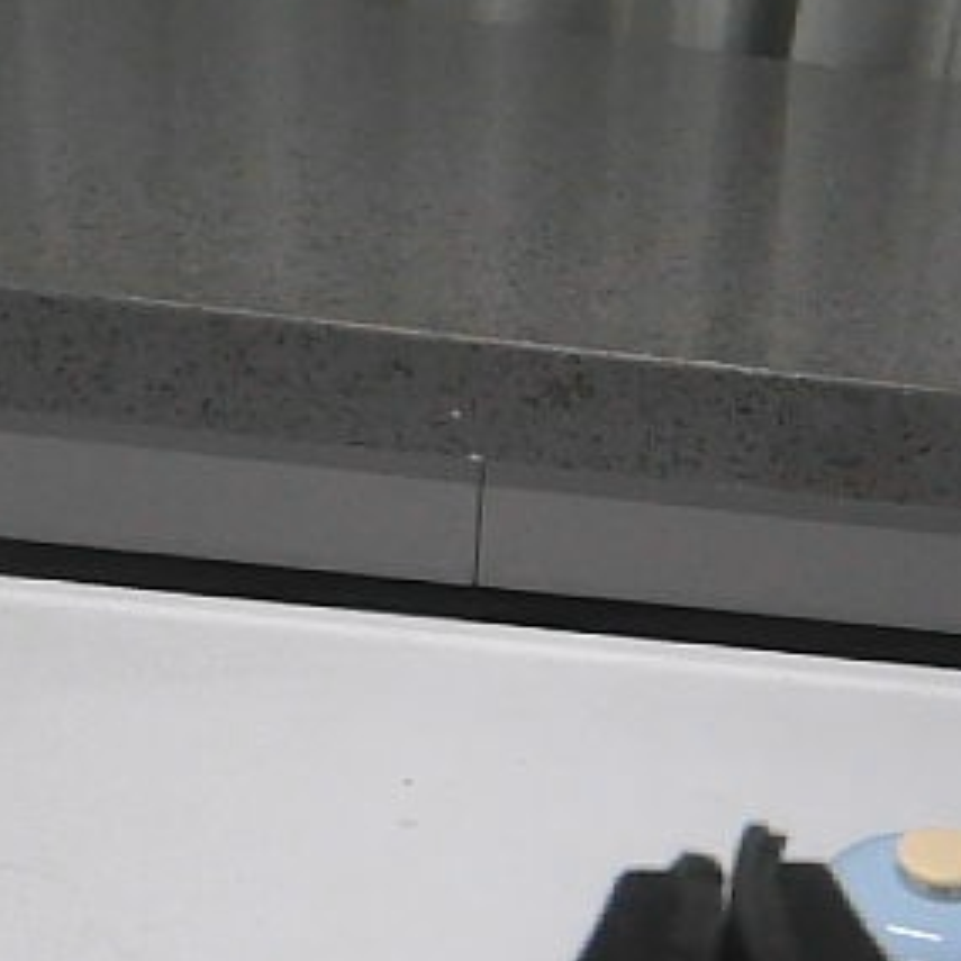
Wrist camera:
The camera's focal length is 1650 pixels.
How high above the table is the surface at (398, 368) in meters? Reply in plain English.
Relative to the table, the height of the surface at (398, 368) is 0.085 m.

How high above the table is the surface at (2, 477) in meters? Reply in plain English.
Relative to the table, the height of the surface at (2, 477) is 0.032 m.

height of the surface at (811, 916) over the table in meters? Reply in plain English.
Measured up from the table, the surface at (811, 916) is at 0.188 m.

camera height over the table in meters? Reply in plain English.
The camera is 0.255 m above the table.

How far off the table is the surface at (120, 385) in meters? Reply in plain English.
Measured up from the table, the surface at (120, 385) is at 0.070 m.

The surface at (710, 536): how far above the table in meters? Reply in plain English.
Measured up from the table, the surface at (710, 536) is at 0.034 m.

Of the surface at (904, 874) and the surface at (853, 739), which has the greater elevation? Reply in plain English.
The one that's higher is the surface at (904, 874).

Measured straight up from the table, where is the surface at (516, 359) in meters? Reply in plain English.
Measured up from the table, the surface at (516, 359) is at 0.092 m.

